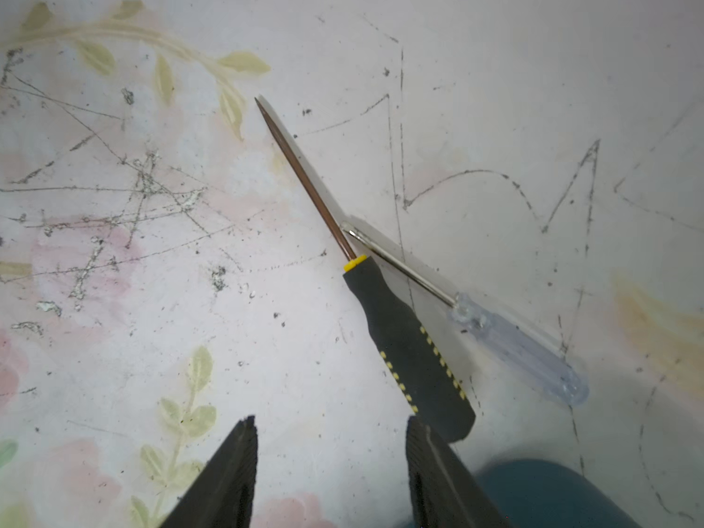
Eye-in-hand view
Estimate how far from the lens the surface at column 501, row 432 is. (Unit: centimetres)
approx. 18.2 cm

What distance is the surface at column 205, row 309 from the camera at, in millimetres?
approx. 181 mm

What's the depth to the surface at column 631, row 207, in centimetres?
approx. 17.4 cm

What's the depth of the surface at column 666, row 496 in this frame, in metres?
approx. 0.183 m

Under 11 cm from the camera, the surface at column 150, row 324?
no

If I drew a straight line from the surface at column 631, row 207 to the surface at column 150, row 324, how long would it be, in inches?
approx. 10.8 in

